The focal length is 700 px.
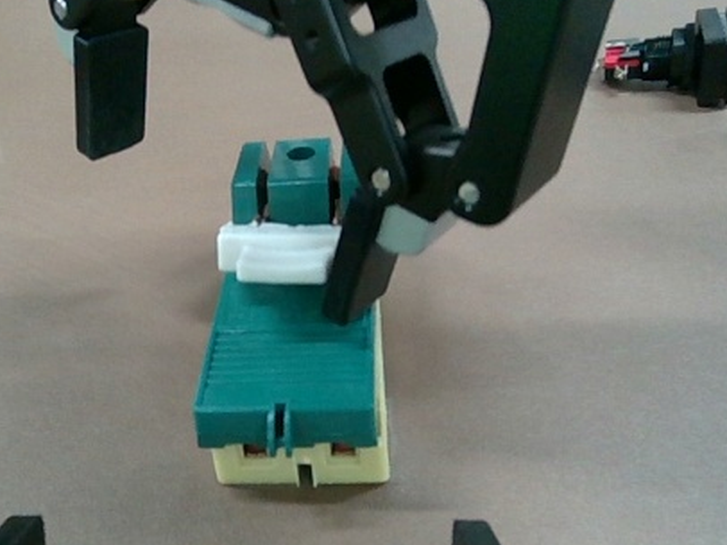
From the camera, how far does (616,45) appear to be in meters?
0.384

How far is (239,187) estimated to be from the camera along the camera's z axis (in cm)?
20.1

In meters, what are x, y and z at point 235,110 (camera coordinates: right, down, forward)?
(-0.067, -0.084, 0.358)

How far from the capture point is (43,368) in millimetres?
207

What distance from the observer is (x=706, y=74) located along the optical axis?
1.166 ft

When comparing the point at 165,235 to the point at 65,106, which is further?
the point at 65,106

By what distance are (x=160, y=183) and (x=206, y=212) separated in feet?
0.111

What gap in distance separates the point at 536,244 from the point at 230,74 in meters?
0.217

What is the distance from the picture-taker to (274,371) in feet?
0.551

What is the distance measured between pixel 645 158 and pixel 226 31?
273 millimetres

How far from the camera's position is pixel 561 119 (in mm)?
141

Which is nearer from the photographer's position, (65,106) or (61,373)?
(61,373)

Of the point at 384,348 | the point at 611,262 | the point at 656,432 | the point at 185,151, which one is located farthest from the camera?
the point at 185,151

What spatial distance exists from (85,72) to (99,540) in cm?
12.3

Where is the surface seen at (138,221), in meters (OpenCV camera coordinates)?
(-0.091, -0.021, 0.273)

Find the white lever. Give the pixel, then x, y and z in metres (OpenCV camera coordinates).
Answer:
(278, 251), at (-0.022, -0.005, 0.180)

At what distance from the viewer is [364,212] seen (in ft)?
0.527

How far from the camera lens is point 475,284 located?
0.808ft
